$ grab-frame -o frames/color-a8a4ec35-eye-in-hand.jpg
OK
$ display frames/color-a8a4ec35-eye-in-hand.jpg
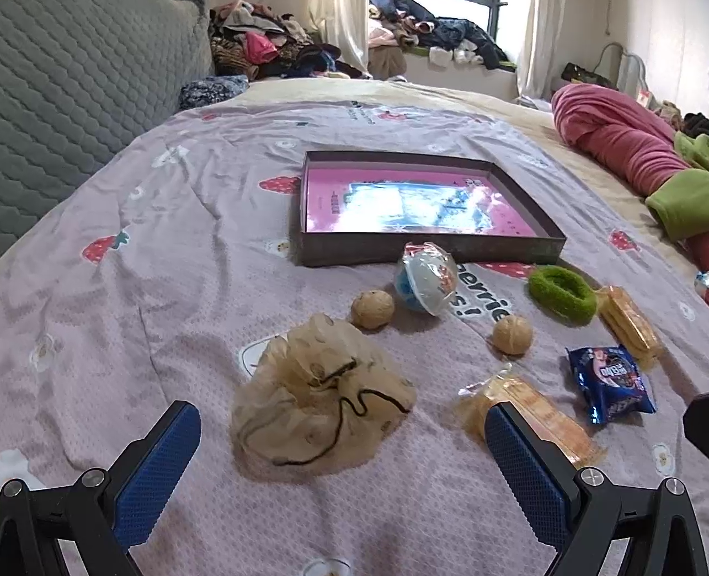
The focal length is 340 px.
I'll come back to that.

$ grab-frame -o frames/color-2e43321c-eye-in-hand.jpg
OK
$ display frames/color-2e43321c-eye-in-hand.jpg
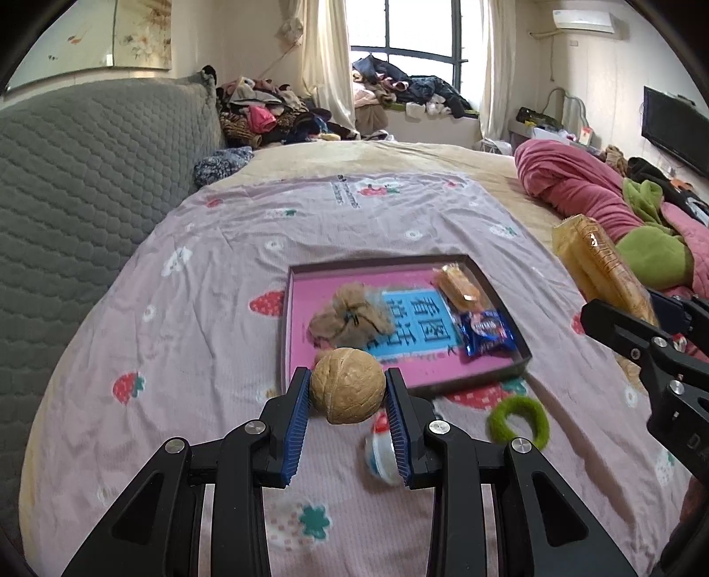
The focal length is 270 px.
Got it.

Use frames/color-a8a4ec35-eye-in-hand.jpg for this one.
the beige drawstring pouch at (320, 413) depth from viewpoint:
0.165 m
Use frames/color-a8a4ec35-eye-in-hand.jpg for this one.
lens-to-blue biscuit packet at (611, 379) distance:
0.189 m
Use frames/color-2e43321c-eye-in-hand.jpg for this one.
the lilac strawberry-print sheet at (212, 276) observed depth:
0.446 m
